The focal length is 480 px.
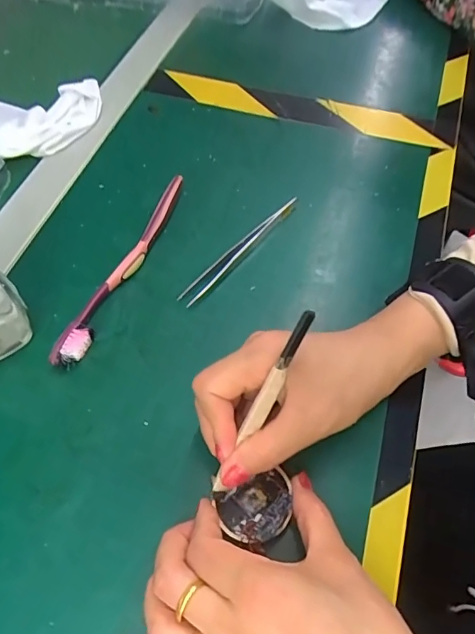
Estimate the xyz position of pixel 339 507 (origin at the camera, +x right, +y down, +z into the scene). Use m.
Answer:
(0.059, 0.110, 0.278)

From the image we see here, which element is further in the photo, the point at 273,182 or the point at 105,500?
the point at 273,182

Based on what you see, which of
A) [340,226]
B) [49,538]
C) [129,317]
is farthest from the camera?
[340,226]

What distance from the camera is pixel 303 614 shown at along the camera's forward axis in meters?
0.193

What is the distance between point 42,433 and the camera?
0.290m

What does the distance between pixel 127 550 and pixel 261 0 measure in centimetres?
55.5

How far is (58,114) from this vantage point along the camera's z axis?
0.446 meters

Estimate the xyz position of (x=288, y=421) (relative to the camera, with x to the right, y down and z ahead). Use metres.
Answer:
(0.026, 0.053, 0.244)

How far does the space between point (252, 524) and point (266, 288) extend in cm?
15.9

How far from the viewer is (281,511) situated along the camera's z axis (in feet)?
0.822

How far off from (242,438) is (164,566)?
6.8 centimetres

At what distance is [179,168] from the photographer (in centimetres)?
41.1

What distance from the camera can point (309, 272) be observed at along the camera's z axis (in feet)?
1.165

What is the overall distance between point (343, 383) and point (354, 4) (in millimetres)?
507

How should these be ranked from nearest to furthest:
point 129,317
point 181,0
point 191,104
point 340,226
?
point 129,317 < point 340,226 < point 191,104 < point 181,0

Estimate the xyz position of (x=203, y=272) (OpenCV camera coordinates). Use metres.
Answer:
(-0.024, -0.032, 0.345)

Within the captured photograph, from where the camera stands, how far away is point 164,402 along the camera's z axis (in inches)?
11.71

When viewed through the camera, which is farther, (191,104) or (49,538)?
(191,104)

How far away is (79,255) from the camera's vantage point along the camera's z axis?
364mm

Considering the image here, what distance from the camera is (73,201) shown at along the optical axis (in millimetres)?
392

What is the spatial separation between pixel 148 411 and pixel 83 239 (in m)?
0.155

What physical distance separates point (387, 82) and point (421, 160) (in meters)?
0.105

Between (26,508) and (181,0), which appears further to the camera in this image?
(181,0)
